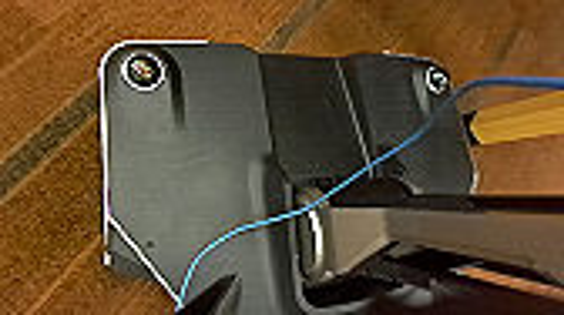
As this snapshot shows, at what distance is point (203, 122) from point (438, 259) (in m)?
0.340

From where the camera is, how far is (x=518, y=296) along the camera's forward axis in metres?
0.205

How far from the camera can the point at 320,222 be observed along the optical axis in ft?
1.236

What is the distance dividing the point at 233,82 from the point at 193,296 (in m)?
0.309

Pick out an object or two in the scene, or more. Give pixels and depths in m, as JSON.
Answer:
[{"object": "wooden floor", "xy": [52, 108], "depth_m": 0.635}]

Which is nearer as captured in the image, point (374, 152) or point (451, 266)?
point (451, 266)

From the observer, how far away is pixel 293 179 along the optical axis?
1.606 ft

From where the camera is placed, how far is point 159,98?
16.93 inches

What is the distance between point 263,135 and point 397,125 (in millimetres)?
270

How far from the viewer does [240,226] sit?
0.422 meters

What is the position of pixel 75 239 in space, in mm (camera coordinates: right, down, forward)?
(-422, 168, 623)

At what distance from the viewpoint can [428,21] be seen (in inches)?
40.90

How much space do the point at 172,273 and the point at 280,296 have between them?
0.144 m

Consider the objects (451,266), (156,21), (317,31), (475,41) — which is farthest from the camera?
(475,41)

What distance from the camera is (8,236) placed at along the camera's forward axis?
23.18 inches

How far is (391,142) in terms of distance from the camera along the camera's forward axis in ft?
1.824

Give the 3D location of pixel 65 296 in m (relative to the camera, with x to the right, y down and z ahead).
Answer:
(-0.433, 0.279, 0.609)

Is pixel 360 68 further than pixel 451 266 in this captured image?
Yes
